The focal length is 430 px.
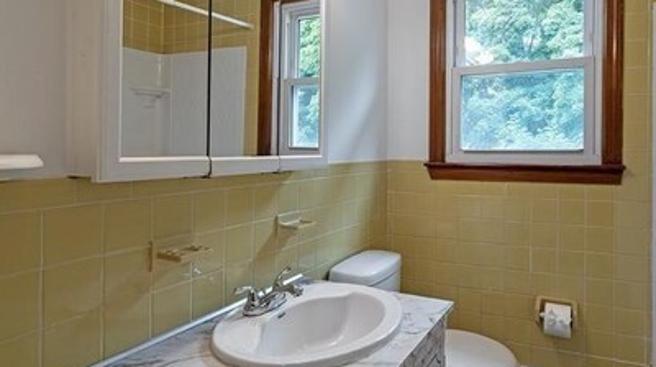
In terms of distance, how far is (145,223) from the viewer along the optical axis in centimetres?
110

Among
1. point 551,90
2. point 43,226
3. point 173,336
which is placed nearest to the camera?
point 43,226

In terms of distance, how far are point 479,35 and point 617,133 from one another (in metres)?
0.82

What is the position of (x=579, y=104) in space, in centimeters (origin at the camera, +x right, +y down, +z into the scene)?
(117, -37, 181)

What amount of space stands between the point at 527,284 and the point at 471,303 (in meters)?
0.30

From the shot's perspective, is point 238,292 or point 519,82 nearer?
point 238,292

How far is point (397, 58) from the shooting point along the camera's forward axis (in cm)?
220

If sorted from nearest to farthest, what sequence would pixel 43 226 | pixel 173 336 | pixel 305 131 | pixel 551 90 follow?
pixel 43 226, pixel 173 336, pixel 305 131, pixel 551 90

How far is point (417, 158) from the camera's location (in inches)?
86.3

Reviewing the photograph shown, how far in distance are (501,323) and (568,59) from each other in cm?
129

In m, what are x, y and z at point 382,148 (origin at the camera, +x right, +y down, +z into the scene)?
(0.31, -0.19, 2.22)

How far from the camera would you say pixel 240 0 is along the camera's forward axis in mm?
1283

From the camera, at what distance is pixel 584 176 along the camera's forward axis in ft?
5.77

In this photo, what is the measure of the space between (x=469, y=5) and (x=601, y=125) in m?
0.89

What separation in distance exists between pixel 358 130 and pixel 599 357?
1475mm

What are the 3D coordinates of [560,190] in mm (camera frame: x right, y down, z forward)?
(1067, 33, 1826)

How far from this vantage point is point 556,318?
5.92ft

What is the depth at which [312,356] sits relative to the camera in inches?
39.6

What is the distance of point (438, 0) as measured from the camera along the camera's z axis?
2.05m

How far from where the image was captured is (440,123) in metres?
2.11

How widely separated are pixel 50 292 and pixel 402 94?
1.72 metres

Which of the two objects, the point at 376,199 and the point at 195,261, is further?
the point at 376,199

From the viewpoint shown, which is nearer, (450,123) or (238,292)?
(238,292)
